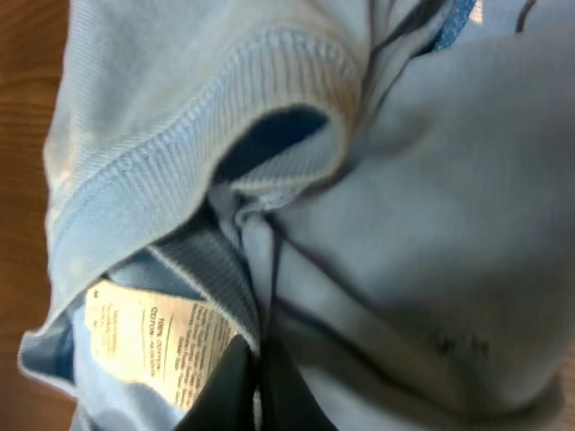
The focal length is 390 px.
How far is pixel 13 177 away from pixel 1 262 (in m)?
0.070

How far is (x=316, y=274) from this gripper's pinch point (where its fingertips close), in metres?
0.035

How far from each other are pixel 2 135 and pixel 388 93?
237mm

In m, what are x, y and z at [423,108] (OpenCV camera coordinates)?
(0.037, -0.030, 0.111)

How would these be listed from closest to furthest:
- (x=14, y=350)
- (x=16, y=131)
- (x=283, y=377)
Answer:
(x=283, y=377), (x=16, y=131), (x=14, y=350)

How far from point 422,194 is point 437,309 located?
0.110 feet

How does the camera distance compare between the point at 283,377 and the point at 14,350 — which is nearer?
the point at 283,377

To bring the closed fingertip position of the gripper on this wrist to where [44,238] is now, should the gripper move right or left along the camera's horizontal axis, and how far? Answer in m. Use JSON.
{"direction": "left", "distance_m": 0.141}

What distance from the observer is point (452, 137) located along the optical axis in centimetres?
10.9

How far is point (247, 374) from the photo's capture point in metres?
0.074

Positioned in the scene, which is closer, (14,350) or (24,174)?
(24,174)

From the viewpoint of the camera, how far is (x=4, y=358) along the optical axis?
11.26 inches

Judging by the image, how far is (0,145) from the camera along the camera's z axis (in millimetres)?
231

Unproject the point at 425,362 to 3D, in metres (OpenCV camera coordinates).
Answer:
(0.040, 0.042, 0.115)

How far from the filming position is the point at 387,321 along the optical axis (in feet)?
0.386

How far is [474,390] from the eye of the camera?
11.3 cm

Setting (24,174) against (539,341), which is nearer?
(539,341)

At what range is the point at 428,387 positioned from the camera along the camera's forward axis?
0.115 m

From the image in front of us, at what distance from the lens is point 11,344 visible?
0.275 meters

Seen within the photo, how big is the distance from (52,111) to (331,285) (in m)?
0.180

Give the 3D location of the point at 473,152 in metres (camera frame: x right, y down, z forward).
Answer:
(0.049, -0.017, 0.107)

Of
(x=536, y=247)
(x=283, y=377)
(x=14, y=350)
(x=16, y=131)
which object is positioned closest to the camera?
(x=283, y=377)

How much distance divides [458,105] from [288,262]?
65 mm

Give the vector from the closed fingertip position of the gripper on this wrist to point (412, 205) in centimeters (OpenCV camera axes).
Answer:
(4.4, -3.7, 2.1)

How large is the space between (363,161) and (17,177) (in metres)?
0.221

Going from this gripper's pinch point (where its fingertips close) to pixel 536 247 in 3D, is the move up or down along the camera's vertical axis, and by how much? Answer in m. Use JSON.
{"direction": "up", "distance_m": 0.026}

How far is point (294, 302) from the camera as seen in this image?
0.120 metres
